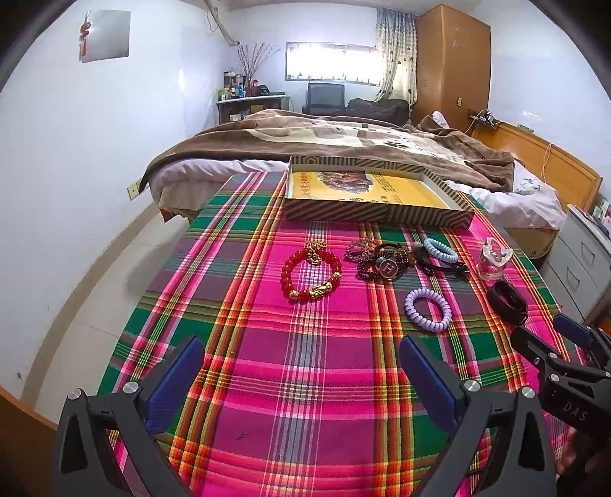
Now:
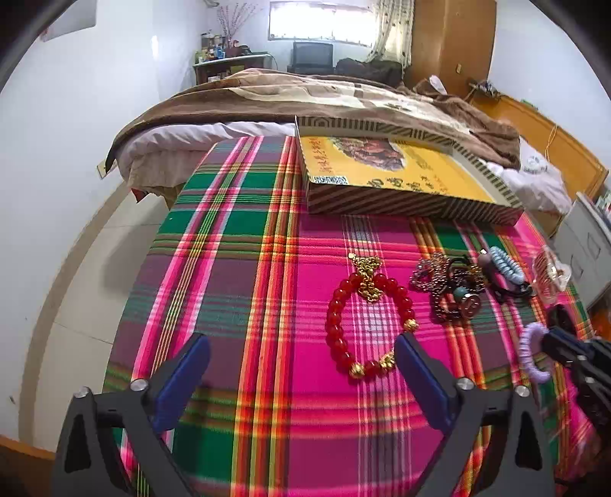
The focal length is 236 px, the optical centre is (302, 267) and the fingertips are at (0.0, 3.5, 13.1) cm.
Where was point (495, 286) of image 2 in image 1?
[424, 263]
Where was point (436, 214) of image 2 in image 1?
[382, 219]
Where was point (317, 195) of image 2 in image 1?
[289, 207]
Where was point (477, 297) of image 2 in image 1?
[392, 262]
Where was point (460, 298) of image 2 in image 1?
[379, 263]
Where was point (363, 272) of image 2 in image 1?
[311, 248]
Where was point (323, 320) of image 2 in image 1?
[280, 271]
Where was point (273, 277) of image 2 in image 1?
[256, 250]
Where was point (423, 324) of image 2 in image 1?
[349, 279]
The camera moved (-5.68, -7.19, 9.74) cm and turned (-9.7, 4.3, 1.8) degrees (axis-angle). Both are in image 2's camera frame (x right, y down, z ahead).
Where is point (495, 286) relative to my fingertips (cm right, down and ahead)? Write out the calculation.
Match in image 1: (424, 263)
Lens distortion: too large to triangulate
Depth by eye ≈ 16.5 cm
Right of the camera ≈ 18.0 cm
Down from the camera ≈ 1.8 cm
From the fingertips = (right, down, depth) - fingertips = (18.0, 1.8, 16.5) - (0.0, 3.5, 13.1) = (18.0, -1.7, 3.4) cm
Is that point where the fingertips would close? no
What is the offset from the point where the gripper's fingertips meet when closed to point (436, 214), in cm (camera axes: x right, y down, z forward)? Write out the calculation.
Match in image 1: (382, 219)
Lens distortion: too large to triangulate
Depth by eye ≈ 22.4 cm
Right of the camera ≈ 14.7 cm
Down from the camera ≈ -5.8 cm
From the fingertips = (right, down, depth) - fingertips = (14.7, -5.8, 22.4) - (0.0, 3.5, 13.1) = (14.7, -9.3, 9.3) cm
Is that point where the fingertips would close? no
